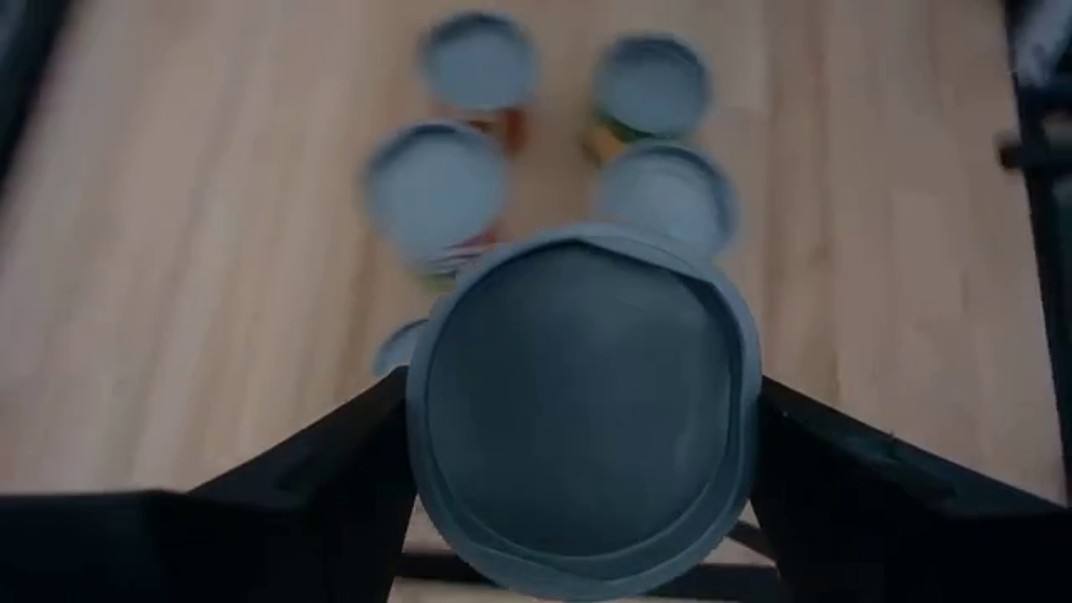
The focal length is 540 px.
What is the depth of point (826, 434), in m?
0.077
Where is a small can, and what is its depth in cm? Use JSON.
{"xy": [478, 56], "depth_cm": 29.1}
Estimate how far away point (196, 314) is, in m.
0.345
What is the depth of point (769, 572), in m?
0.325
